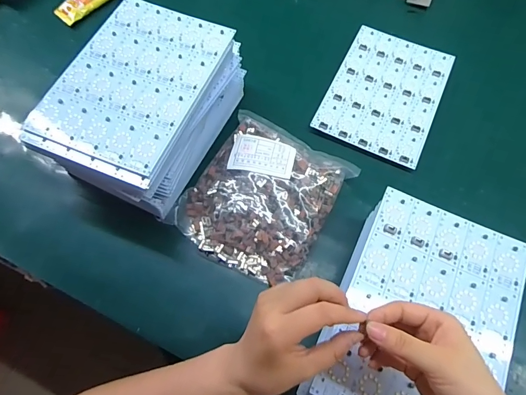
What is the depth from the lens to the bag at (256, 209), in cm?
49.5
